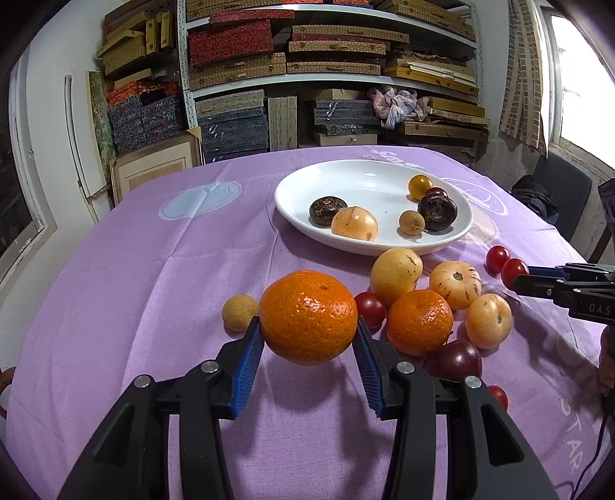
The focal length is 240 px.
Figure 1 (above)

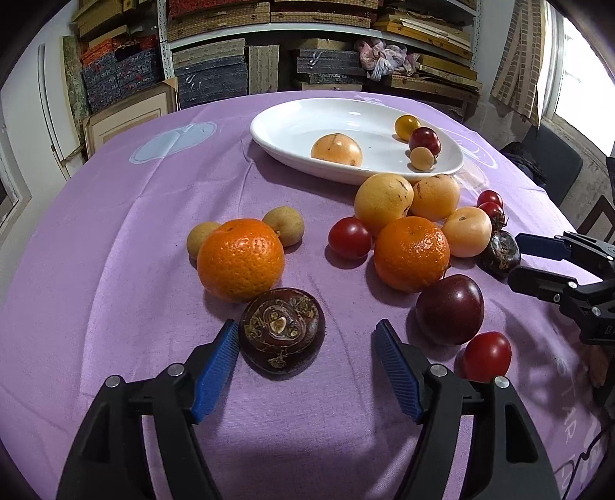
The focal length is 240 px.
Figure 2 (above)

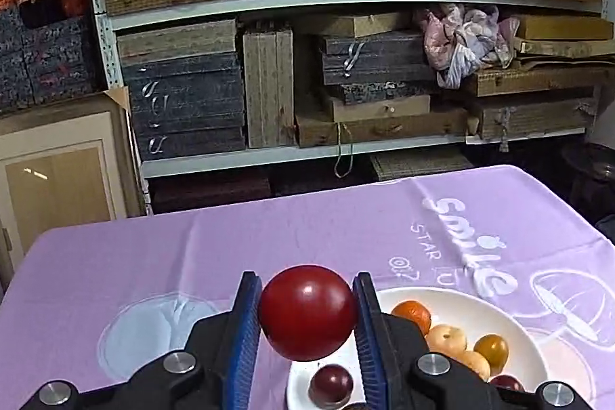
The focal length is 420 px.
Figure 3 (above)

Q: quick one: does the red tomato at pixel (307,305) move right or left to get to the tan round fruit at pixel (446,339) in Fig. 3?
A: right
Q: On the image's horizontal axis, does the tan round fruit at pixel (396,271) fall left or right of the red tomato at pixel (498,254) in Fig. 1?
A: left
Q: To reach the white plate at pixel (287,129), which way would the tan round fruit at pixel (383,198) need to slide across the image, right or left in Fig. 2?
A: left
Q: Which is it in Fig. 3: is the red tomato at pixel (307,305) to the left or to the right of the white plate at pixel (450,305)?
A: left
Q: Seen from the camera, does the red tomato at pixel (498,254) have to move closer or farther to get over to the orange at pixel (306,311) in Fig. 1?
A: closer
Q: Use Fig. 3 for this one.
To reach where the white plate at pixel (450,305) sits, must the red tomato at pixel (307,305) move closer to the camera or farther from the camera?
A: farther
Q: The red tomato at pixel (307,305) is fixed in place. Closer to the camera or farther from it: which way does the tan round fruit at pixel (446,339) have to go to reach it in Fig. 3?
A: closer
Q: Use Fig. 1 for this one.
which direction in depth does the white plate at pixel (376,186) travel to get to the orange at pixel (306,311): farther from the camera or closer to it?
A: closer
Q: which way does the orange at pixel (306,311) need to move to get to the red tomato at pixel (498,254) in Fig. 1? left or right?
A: right
